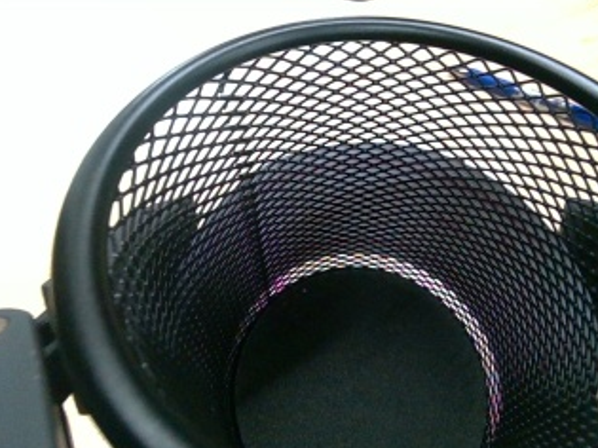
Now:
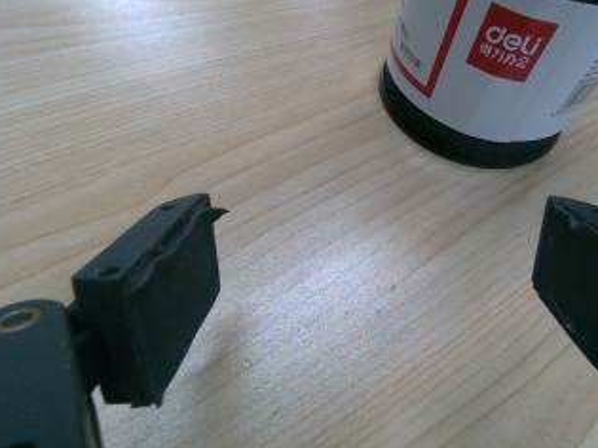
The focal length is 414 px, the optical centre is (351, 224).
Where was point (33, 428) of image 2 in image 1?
on the gripper
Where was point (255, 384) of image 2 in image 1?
out of view
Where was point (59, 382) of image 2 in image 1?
on the gripper
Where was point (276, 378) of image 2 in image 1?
out of view
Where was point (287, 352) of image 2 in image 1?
out of view
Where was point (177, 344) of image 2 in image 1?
on the gripper
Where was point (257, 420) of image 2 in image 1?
out of view
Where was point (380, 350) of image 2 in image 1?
out of view
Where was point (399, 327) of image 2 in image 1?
out of view
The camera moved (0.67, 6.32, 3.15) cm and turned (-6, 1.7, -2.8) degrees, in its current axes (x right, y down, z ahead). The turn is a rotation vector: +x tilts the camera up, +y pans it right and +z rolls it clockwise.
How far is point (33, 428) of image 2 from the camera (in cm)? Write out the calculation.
Match in image 1: it moves with the camera, so can't triangulate
Depth ≈ 4.7 cm
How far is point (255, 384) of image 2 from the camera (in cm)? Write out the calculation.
Match in image 1: out of view, so can't triangulate
Depth ≈ 11.4 cm
